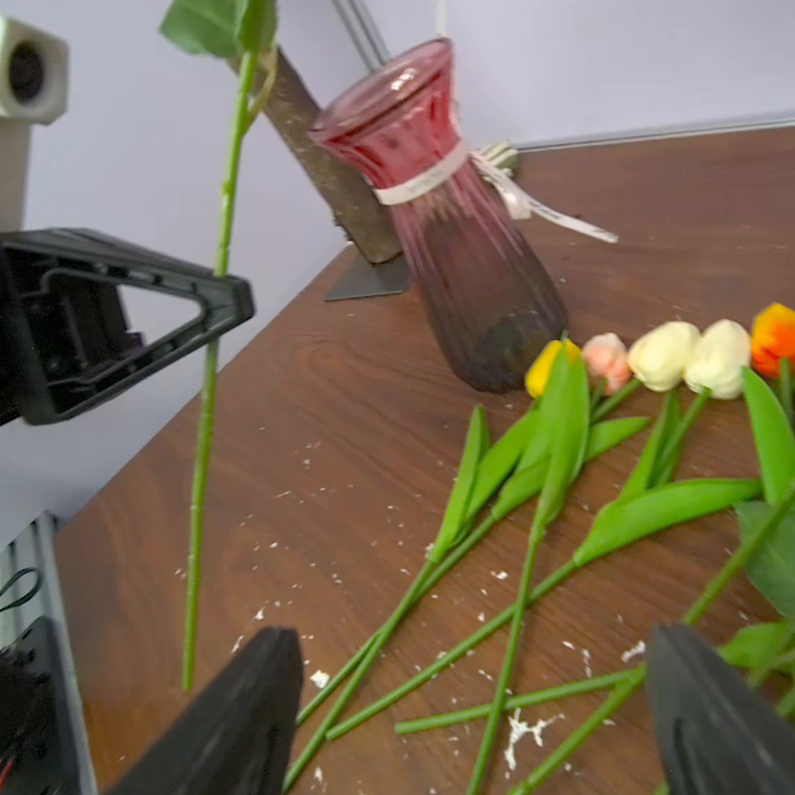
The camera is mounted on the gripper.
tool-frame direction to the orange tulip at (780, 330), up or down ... Down.
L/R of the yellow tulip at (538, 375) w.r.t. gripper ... Right.
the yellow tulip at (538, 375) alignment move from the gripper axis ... 2.4 in right, then 3.3 in down.
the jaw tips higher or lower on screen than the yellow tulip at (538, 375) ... Lower.
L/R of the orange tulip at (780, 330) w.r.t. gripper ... Right.
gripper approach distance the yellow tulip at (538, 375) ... 10.3 in.
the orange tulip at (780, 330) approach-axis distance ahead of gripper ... 8.3 in.
